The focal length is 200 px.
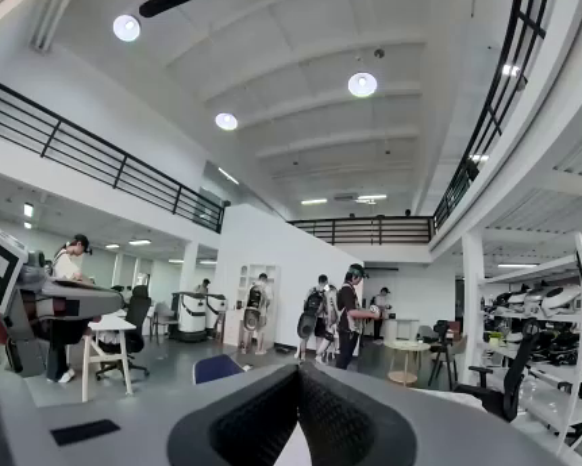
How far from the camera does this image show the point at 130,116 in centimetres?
379.1

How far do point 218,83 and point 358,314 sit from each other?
247.35 inches

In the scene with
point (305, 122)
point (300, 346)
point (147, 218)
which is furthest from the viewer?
point (305, 122)

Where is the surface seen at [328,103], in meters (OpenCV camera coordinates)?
(0.988, -3.566, 5.211)

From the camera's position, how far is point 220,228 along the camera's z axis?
6108 millimetres

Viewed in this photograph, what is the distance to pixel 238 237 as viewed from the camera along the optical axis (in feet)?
18.117

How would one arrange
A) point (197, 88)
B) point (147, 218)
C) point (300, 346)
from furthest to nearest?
point (197, 88)
point (147, 218)
point (300, 346)

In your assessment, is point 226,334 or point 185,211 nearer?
point 226,334

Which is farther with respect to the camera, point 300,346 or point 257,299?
point 257,299

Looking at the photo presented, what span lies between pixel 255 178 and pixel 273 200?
132.4cm

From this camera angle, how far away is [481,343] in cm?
190.0

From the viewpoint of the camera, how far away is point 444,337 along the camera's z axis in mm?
4332

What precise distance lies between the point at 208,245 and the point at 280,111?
4.307 meters

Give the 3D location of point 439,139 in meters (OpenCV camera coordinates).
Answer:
(3.521, -2.378, 4.179)

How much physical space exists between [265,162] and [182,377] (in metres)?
7.464

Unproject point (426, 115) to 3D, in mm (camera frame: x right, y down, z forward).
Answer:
(3507, -3256, 4599)

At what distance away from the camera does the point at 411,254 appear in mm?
5079

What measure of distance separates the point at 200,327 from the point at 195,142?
4.856 m

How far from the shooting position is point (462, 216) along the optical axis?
2746mm

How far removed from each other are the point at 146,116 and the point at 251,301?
504.7 cm

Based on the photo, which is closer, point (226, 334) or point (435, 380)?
point (435, 380)

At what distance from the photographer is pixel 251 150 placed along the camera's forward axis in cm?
749.2

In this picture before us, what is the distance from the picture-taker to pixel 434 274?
17.779ft
